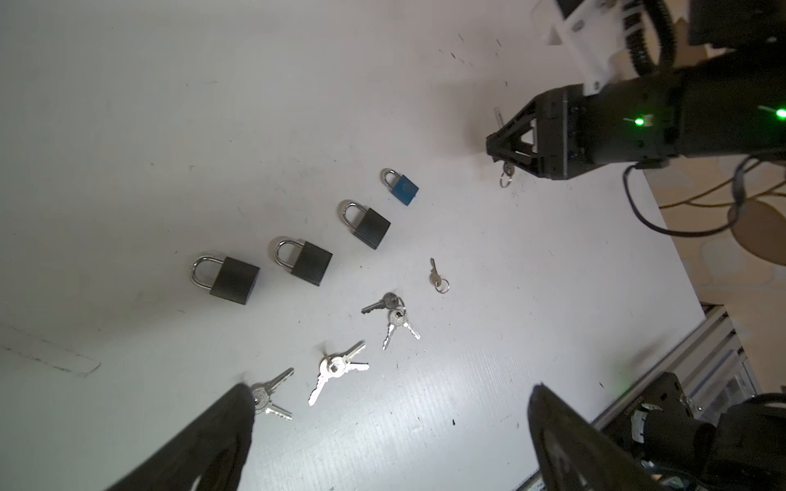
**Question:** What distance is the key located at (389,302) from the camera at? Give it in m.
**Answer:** The depth of the key located at (389,302) is 0.283 metres.

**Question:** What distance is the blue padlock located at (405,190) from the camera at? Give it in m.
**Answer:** The depth of the blue padlock located at (405,190) is 0.306 metres.

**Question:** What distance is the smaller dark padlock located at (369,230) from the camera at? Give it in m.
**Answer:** The depth of the smaller dark padlock located at (369,230) is 0.281 metres.

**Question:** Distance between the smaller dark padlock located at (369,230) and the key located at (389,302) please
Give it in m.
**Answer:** Going straight from the smaller dark padlock located at (369,230) to the key located at (389,302) covers 0.072 metres.

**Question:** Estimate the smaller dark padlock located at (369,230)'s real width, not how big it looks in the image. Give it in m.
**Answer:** Side to side, the width of the smaller dark padlock located at (369,230) is about 0.032 metres.

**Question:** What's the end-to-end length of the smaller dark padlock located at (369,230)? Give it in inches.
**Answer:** In real life, the smaller dark padlock located at (369,230) is about 2.0 inches long.

